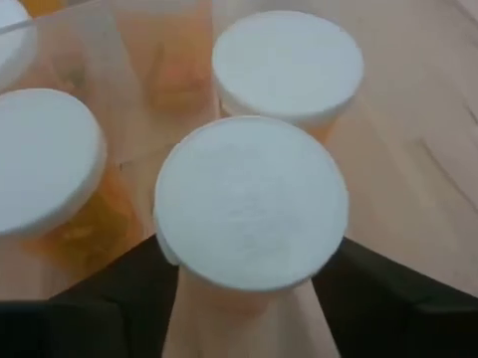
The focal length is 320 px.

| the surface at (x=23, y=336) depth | 0.034 meters |
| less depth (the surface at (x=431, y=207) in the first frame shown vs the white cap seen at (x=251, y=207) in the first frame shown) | the white cap seen at (x=251, y=207) in the first frame shown |
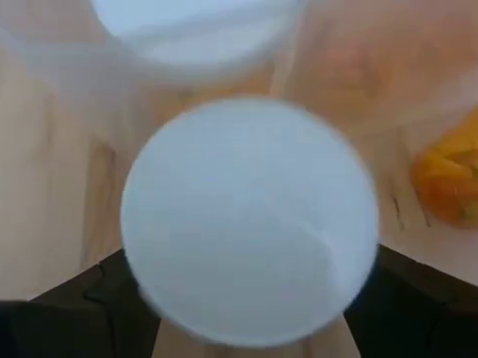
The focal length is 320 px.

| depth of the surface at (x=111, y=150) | 0.130 meters |
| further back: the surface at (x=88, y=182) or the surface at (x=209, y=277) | the surface at (x=88, y=182) |
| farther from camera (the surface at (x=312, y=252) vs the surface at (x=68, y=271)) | the surface at (x=68, y=271) |
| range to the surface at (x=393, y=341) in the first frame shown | 0.064 meters |
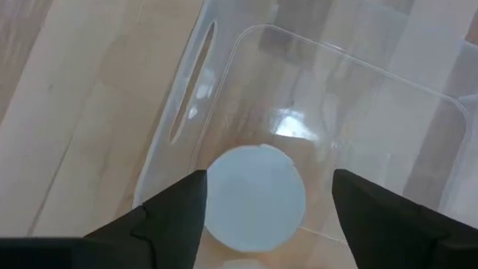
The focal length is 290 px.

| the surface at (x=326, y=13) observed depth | 0.188 meters |
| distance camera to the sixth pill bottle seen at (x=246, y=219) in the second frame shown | 0.064 meters |
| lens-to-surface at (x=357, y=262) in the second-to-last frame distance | 0.063 meters |
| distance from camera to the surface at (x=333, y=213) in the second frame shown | 0.065 meters |
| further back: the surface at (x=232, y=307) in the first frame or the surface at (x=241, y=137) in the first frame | the surface at (x=232, y=307) in the first frame |
